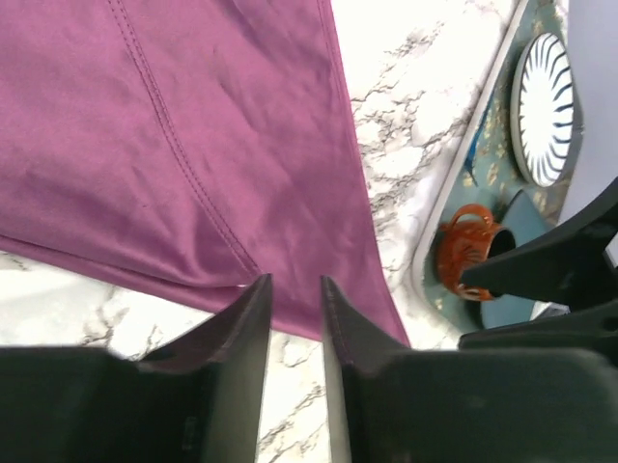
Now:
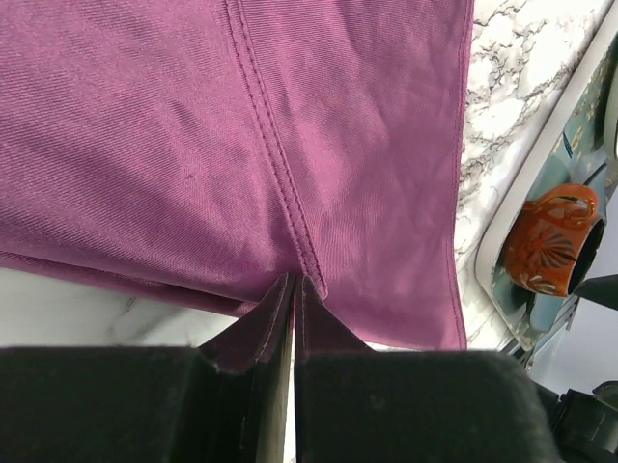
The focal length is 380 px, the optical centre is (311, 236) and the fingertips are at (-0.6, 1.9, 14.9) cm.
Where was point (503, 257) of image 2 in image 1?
[436, 272]
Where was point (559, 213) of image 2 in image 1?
[467, 229]
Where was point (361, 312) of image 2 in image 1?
[297, 313]
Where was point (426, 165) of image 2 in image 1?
[334, 199]
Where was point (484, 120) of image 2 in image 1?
[384, 164]
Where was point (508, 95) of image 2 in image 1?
[403, 145]
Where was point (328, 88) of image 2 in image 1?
[237, 153]
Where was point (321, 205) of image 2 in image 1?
[245, 231]
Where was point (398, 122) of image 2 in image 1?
[298, 171]
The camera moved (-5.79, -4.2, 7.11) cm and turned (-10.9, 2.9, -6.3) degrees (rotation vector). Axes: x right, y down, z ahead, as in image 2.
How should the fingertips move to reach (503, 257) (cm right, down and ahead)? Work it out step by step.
Match in image 1: (436, 272)
Lens distortion: small
Corrected for the turn = (436, 272) rotated by (10.9, -2.9, 6.3) degrees = (414, 212)
Parallax in x = 414 - 503 = -89 px
Pixels from centre = 414 - 311 = 103 px
Depth = (focal length * move right - pixels from centre * move ahead) / parallax = (380 * (-5.79) - 103 * 7.11) / (-89) = (-2200.2 - 732.33) / (-89) = -2932.53 / (-89) = 32.9 cm
Right of the camera ≈ 16.8 cm
Down from the camera ≈ 1.8 cm
Offset = (right, down, depth) - fingertips = (16.8, 1.8, 32.9) - (-0.6, 1.9, 14.9) = (17.4, -0.1, 18.0) cm
Between the fingers? no
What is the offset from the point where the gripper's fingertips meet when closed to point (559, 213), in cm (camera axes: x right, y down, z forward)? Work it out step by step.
Match in image 1: (467, 229)
Lens distortion: small
Corrected for the turn = (467, 229) rotated by (10.9, -2.9, 6.3) degrees = (451, 173)
Parallax in x = 451 - 559 = -108 px
Pixels from centre = 451 - 311 = 140 px
Depth = (focal length * move right - pixels from centre * move ahead) / parallax = (380 * (-5.79) - 140 * 7.11) / (-108) = (-2200.2 - 995.4) / (-108) = -3195.6 / (-108) = 29.6 cm
Right of the camera ≈ 19.6 cm
Down from the camera ≈ -1.8 cm
Offset = (right, down, depth) - fingertips = (19.6, -1.8, 29.6) - (-0.6, 1.9, 14.9) = (20.2, -3.7, 14.7) cm
Between the fingers? no
